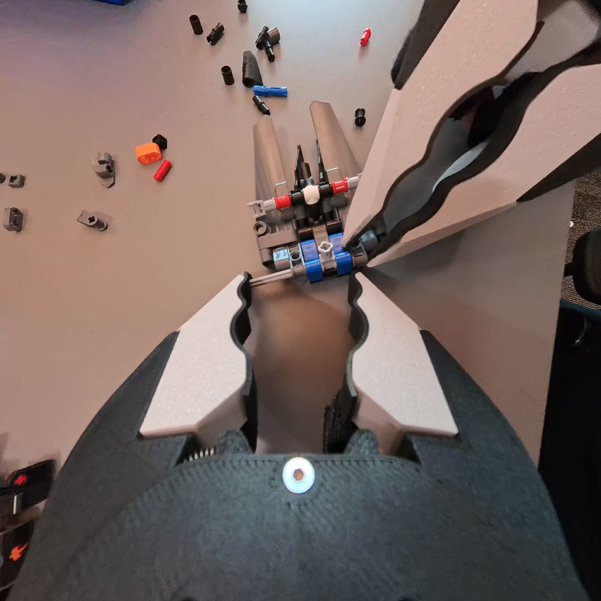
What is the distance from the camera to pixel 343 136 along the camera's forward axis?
0.158 m

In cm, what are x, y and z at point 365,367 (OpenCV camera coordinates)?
(2.0, 2.0, 7.7)

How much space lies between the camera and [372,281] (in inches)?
6.01

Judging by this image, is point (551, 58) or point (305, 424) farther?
point (551, 58)

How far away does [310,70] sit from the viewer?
0.184 meters

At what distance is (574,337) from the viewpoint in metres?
0.159

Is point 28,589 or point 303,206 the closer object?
point 28,589

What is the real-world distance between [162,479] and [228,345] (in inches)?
1.62

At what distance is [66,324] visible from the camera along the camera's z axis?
0.497 feet

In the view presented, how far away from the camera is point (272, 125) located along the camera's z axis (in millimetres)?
156

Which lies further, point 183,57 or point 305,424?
point 183,57

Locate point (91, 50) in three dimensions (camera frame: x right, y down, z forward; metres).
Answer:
(-0.160, -0.191, 0.193)

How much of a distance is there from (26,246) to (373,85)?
258mm

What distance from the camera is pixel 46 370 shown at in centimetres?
14.6

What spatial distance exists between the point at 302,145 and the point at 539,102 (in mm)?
124

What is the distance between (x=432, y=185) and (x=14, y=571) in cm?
30.4

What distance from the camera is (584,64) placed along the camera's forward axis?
0.079 meters
